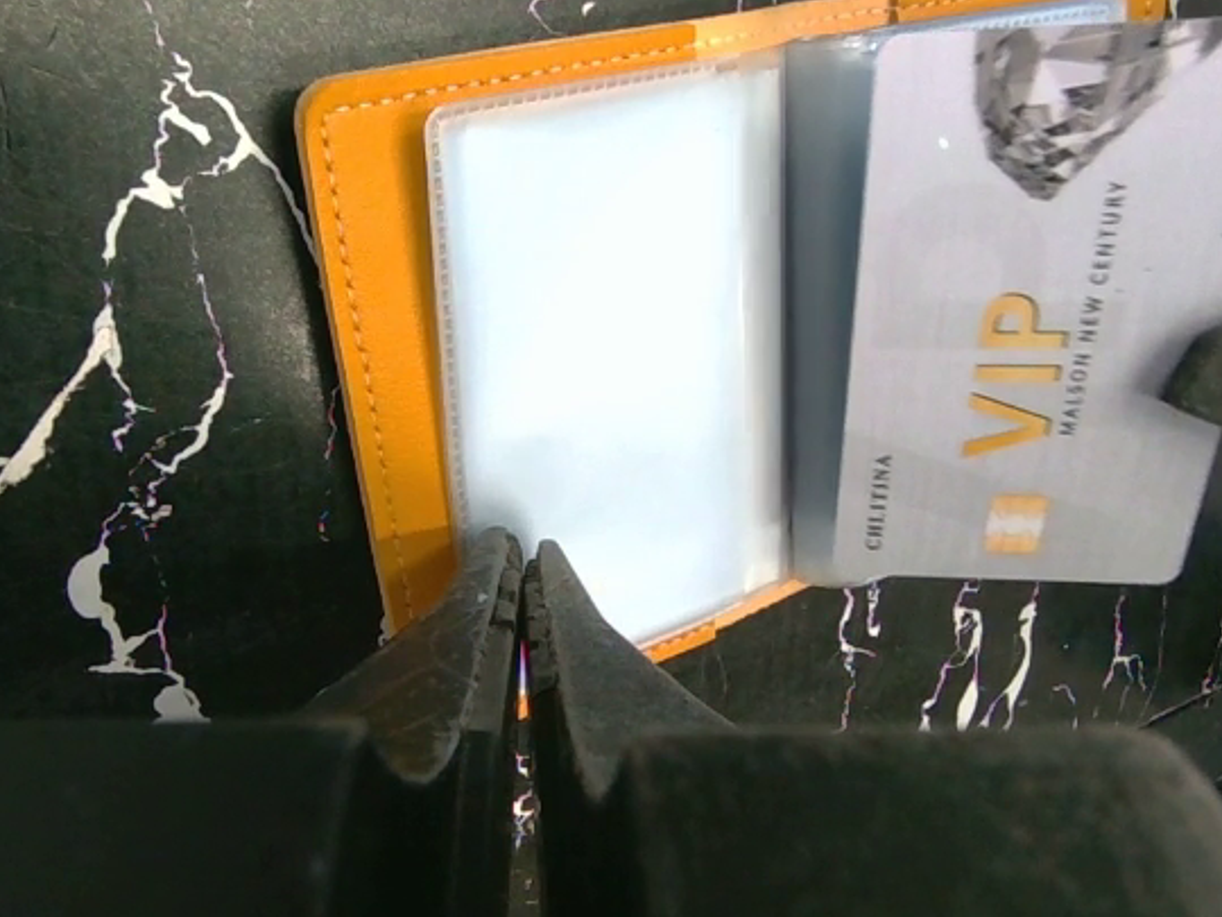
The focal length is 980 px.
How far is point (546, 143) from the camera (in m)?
0.13
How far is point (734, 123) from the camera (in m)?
0.14
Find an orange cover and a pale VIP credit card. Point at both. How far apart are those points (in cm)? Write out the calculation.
Orange cover: pixel (363, 109), depth ≈ 12.1 cm
Pale VIP credit card: pixel (1089, 148), depth ≈ 12.8 cm
Difference across the image ≈ 9.4 cm
Depth difference = 12.8 - 12.1 = 0.7 cm
Total distance = √(difference across the image² + depth difference²) = √(9.4² + 0.7²) = 9.4 cm
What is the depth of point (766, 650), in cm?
19.3
